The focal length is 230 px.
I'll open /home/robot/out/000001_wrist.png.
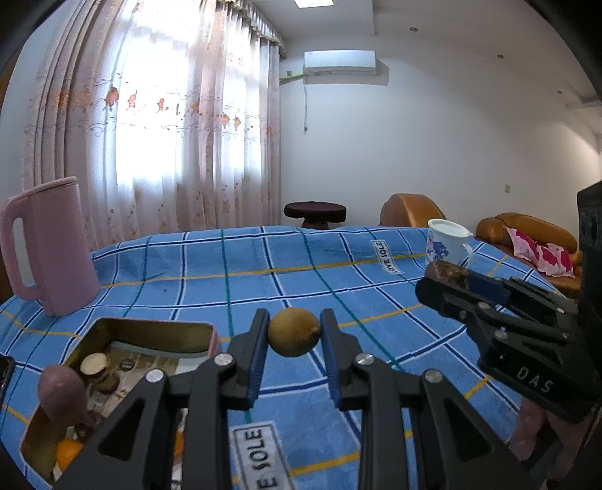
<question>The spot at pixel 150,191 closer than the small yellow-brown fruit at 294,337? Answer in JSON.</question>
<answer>{"result": false}</answer>
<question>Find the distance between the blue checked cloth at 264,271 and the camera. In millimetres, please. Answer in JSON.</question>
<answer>{"result_mm": 396}</answer>
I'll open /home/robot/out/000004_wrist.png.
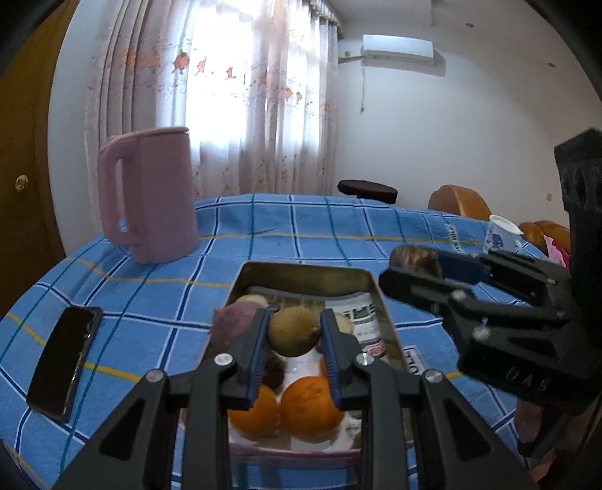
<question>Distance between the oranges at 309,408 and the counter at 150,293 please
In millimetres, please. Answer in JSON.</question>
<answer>{"result_mm": 243}</answer>
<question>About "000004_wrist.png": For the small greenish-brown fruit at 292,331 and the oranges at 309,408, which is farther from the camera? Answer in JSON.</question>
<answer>{"result": "oranges"}</answer>
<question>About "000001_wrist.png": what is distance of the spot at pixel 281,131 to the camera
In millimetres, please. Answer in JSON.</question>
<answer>{"result_mm": 2405}</answer>
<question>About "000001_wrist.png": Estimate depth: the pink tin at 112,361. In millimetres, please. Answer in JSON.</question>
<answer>{"result_mm": 174}</answer>
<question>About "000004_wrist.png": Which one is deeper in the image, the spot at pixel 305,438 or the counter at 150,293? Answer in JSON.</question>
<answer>{"result": "counter at 150,293"}</answer>
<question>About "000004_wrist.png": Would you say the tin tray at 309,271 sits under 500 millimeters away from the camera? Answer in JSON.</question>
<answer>{"result": true}</answer>
